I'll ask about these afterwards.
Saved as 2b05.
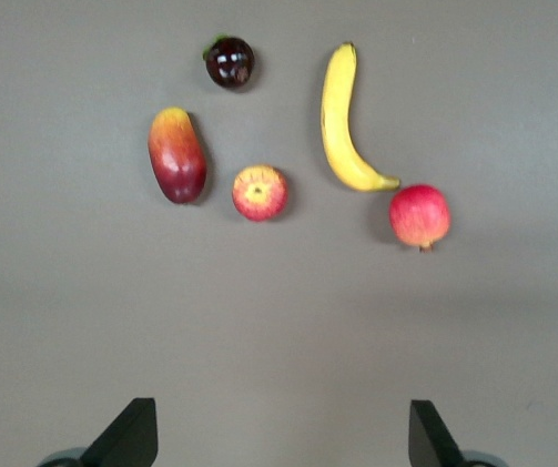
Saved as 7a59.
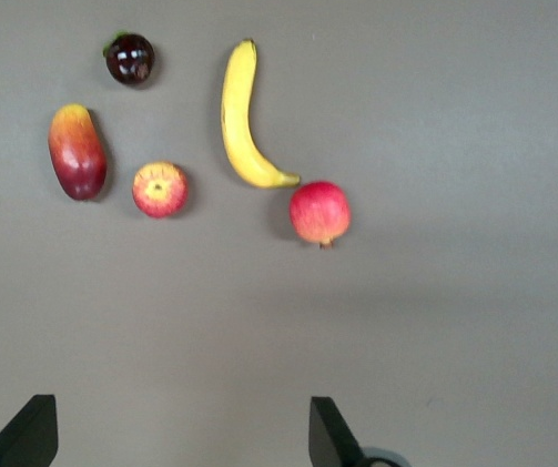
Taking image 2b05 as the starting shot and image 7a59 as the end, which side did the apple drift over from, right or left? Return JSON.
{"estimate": "right"}
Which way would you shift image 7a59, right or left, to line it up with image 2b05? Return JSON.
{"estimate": "right"}
